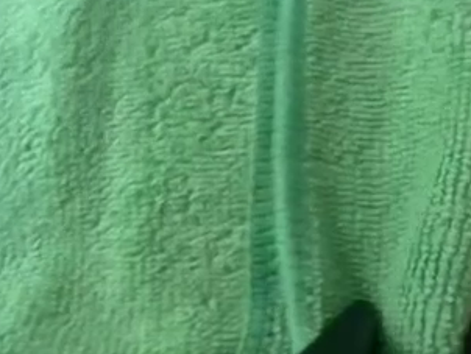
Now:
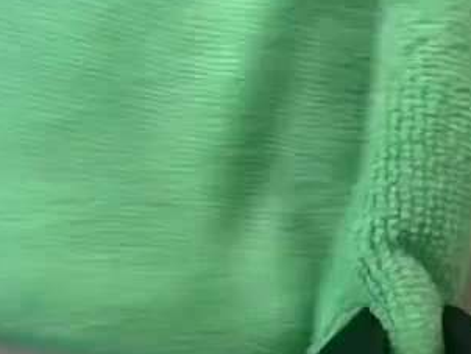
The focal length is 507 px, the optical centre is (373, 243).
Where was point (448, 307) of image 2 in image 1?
on the gripper
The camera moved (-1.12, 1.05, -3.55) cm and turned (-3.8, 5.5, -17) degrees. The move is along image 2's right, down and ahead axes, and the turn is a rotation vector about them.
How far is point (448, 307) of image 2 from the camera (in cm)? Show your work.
In image 1: it moves with the camera, so can't triangulate
Depth ≈ 10.4 cm
